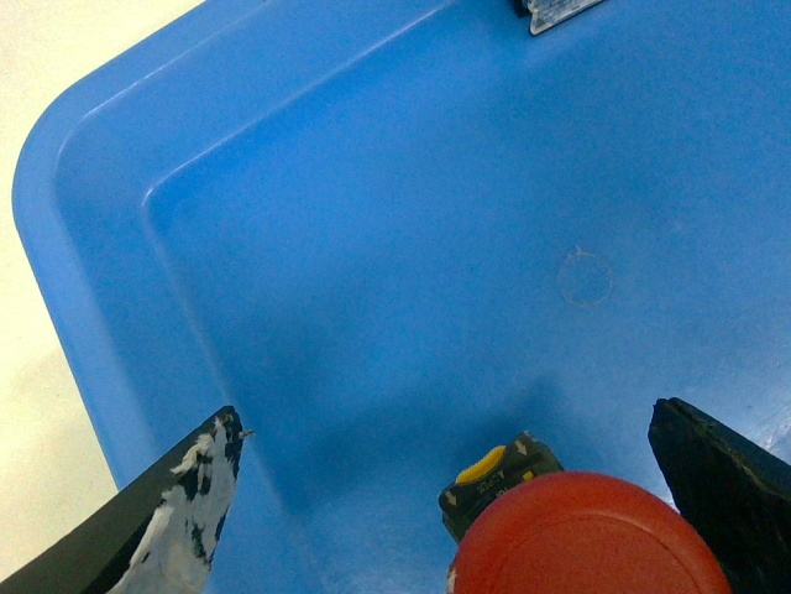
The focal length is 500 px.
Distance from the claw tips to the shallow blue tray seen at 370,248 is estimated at 72 mm.
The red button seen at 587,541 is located 38 mm from the end effector's fingertips.
